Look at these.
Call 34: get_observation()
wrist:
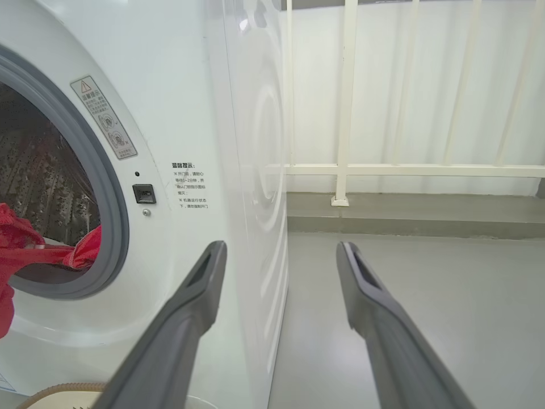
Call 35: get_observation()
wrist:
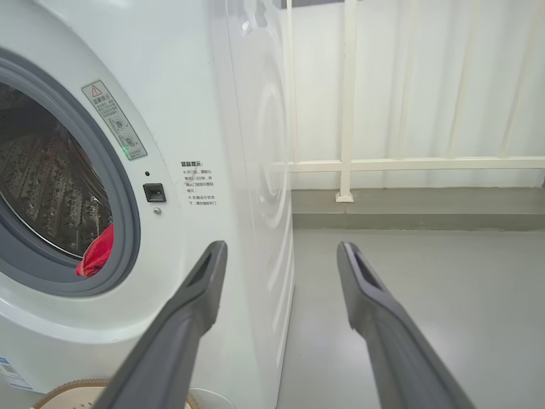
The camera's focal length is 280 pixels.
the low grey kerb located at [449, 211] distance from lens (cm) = 99.4
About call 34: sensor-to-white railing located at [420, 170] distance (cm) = 101.4
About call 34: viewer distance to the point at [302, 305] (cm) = 74.0
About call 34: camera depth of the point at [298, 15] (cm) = 89.8
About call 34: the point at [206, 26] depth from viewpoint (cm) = 20.5
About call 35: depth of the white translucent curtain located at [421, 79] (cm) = 95.2
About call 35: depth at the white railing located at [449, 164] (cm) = 99.8
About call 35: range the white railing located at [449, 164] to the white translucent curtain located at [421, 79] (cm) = 32.2
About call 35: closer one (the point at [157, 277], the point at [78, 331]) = point at [157, 277]
